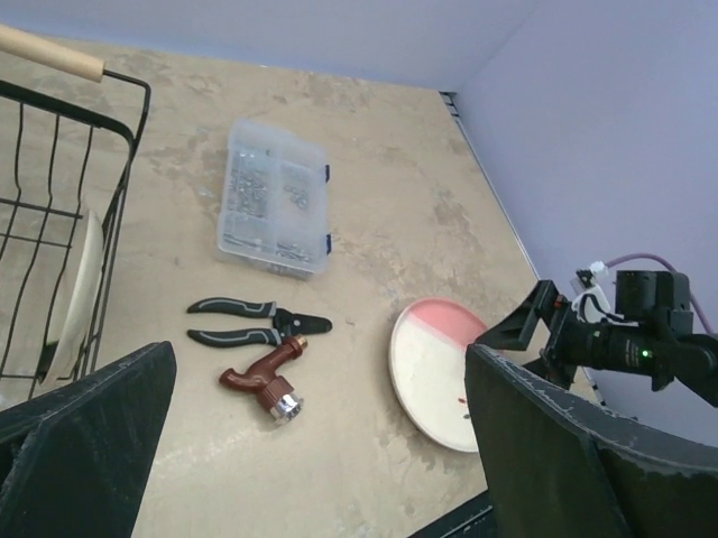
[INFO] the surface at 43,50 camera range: 34.8 centimetres
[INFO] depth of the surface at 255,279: 58.7 centimetres
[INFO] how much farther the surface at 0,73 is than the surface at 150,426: 40.7 centimetres
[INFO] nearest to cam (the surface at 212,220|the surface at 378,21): The surface at 212,220
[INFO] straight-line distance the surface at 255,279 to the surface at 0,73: 37.3 centimetres
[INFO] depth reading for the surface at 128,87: 61.6 centimetres
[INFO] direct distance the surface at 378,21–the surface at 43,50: 58.0 centimetres
